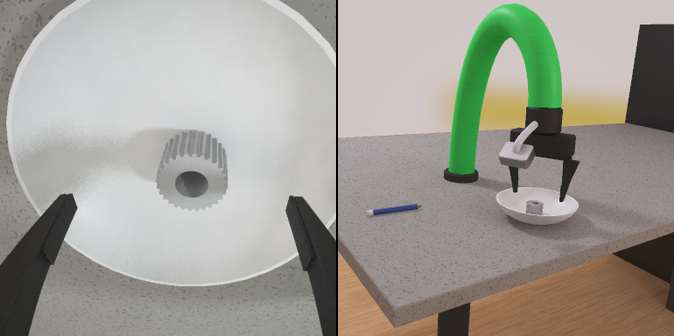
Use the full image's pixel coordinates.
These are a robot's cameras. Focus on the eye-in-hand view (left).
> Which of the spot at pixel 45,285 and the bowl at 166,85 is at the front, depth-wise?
the bowl at 166,85
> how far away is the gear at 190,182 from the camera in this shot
14.6 centimetres
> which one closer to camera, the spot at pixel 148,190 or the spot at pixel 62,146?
the spot at pixel 62,146
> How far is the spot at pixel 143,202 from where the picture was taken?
17.4 centimetres
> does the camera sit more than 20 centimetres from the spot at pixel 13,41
no
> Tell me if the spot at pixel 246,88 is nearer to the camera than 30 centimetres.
yes
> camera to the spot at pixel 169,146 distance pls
13.9 centimetres
